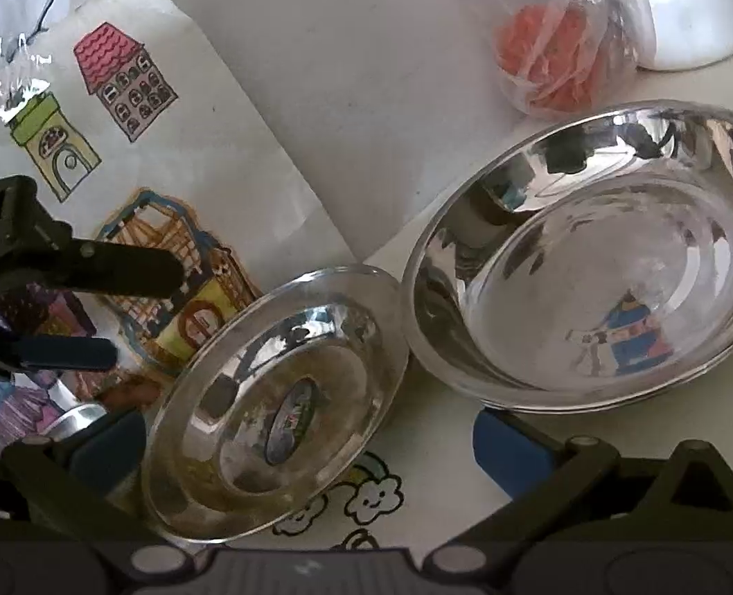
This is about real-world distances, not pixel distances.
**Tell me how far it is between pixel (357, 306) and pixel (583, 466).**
It's about 7.1 inches.

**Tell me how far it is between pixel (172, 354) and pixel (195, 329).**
It's about 0.9 inches.

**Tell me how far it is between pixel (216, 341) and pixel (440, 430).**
It's about 6.3 inches.

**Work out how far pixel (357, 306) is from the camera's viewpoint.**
The camera is 10.0 inches from pixel (357, 306).

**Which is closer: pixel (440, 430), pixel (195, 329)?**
Pixel (440, 430) is closer.

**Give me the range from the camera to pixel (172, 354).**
Depth: 11.4 inches.

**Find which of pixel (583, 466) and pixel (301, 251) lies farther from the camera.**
That's pixel (301, 251).

